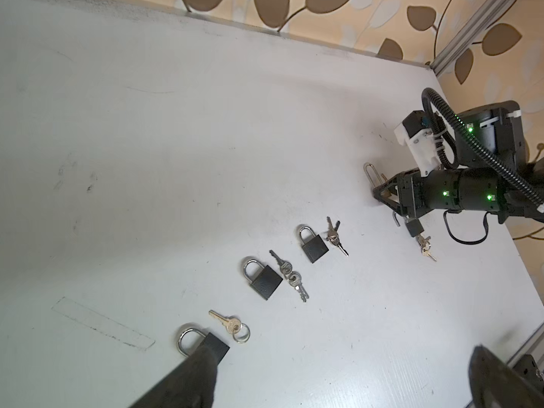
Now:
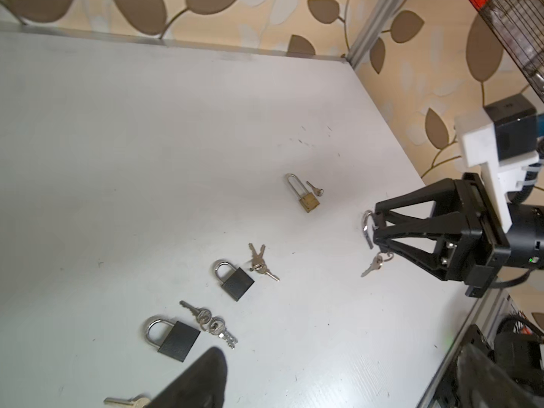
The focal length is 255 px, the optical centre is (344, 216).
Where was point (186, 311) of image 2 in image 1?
[273, 259]
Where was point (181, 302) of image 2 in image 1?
[270, 251]
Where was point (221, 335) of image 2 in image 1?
[296, 288]
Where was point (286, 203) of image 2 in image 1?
[361, 188]
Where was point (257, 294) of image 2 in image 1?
[329, 262]
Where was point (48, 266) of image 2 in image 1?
[185, 196]
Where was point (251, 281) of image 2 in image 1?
[326, 249]
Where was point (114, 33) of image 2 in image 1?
[246, 24]
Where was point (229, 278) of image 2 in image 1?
[309, 242]
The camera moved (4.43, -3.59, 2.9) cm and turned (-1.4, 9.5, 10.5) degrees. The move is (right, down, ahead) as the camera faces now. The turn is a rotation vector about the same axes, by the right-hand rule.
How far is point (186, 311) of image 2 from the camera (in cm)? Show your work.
In image 1: (273, 259)
Lens distortion: small, but non-square pixels can throw off triangulation
Depth by eye ≈ 30.1 cm
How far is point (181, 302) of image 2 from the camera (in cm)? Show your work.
In image 1: (270, 251)
Lens distortion: small
Without the rotation = (270, 251) rotated by (1.4, -9.5, -10.5) degrees = (230, 264)
Disparity in x = 230 - 181 = 49 px
Pixels from centre = 230 - 344 = -114 px
Depth = (focal length × move right - pixels from centre × move ahead) / disparity = (255 × 4.43 - (-114) × 2.9) / 49 = (1129.65 - (-330.6)) / 49 = 1460.25 / 49 = 29.8 cm
